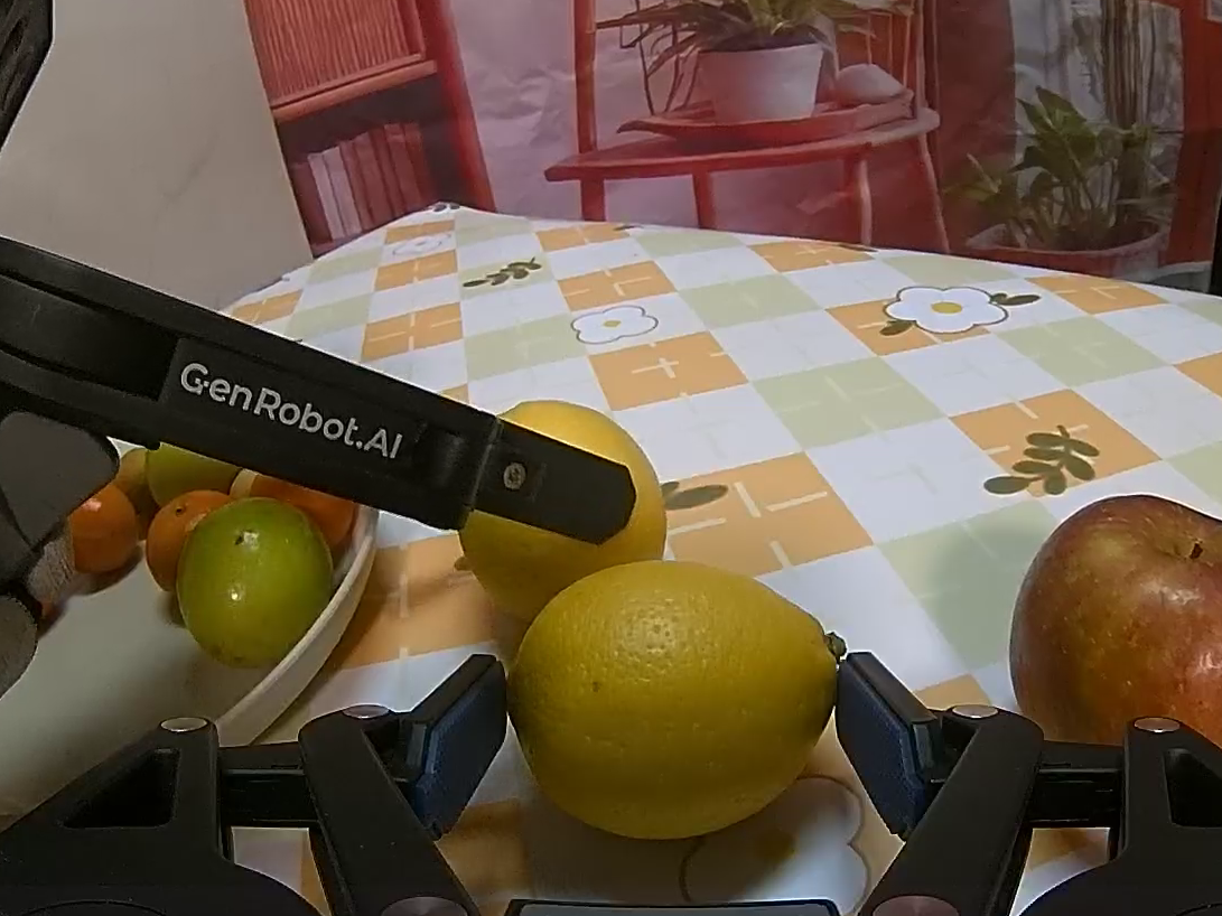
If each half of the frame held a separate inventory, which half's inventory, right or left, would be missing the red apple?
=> left
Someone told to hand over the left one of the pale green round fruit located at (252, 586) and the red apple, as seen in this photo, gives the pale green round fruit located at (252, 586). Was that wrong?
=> no
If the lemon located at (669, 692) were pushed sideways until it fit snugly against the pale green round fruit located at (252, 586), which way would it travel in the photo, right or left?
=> left
